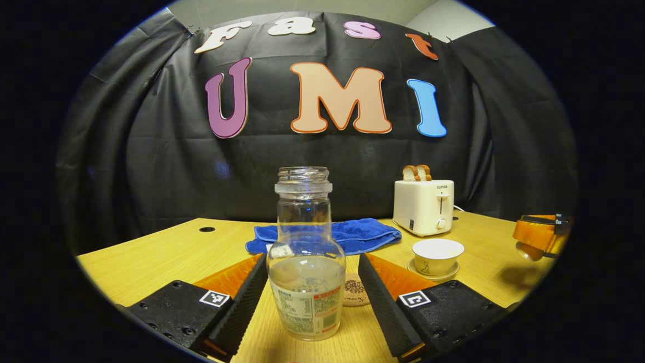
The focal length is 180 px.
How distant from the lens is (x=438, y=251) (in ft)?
0.696

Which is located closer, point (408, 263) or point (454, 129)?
point (408, 263)

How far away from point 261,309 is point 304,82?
2.131ft

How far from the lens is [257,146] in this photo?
1.723 feet

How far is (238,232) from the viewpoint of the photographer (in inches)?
18.17

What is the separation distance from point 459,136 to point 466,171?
6.97 inches

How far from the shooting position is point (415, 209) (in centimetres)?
41.6

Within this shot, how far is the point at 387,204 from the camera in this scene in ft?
1.896

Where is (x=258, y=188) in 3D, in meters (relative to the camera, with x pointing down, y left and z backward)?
(0.025, 0.211, -0.551)

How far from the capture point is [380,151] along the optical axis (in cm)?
55.2

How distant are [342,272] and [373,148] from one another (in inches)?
19.94

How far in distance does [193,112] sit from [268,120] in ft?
1.051

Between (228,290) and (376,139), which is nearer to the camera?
(228,290)

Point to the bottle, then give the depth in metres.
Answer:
[306, 265], 0.099 metres

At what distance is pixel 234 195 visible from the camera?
54.8 centimetres

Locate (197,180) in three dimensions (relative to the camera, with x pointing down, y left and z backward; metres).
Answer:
(-0.004, 0.446, -0.522)

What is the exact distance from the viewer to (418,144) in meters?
0.559

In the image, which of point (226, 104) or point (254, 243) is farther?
point (226, 104)
